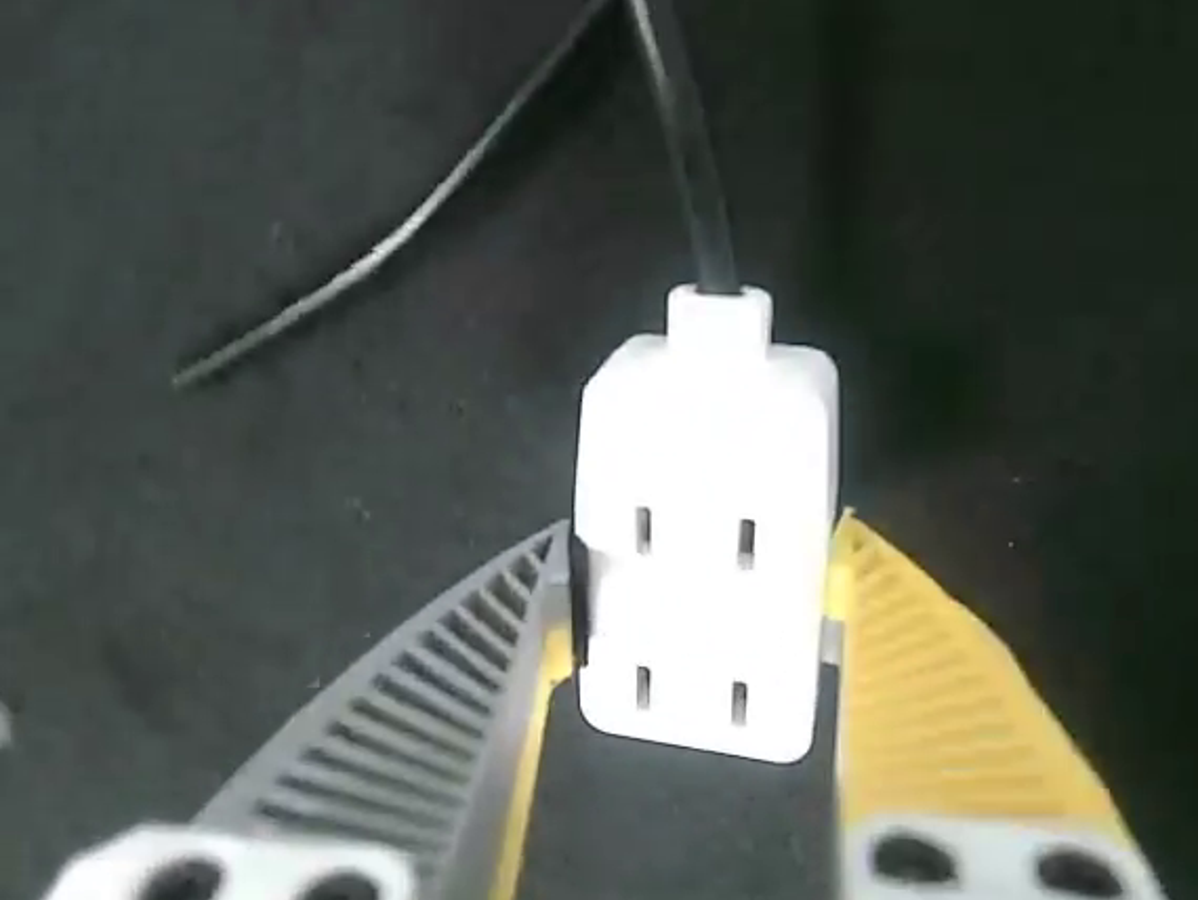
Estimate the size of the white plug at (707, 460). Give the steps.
True size: about 5.4 cm
Edge pixels: (684, 745), (721, 297)
Apparent size = sqrt((721 - 684)^2 + (745 - 297)^2) = 450 px
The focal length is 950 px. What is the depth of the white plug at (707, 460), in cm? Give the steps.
Distance from the camera = focal length * true size / apparent size = 950 * 5.4 / 450 = 11.4 cm
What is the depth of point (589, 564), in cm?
11.3
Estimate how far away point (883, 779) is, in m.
0.081
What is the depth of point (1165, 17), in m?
0.115
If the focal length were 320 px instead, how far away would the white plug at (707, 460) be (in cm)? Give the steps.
Distance from the camera = focal length * true size / apparent size = 320 * 5.4 / 450 = 3.8 cm
